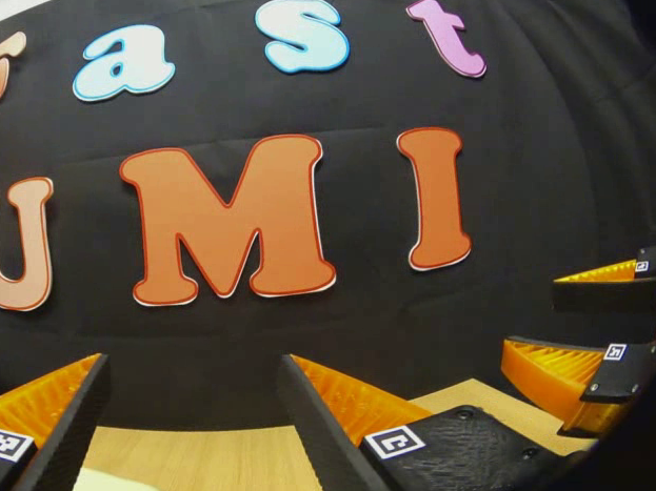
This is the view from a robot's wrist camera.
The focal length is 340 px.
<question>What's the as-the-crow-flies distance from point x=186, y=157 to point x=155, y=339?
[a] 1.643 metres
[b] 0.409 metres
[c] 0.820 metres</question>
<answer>b</answer>
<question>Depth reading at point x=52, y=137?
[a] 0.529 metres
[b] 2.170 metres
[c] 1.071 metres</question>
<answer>a</answer>
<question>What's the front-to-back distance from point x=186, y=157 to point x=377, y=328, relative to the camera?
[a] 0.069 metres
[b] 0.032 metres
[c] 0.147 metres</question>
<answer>c</answer>
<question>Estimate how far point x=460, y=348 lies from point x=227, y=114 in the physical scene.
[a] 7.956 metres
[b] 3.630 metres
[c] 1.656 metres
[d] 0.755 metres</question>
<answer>d</answer>
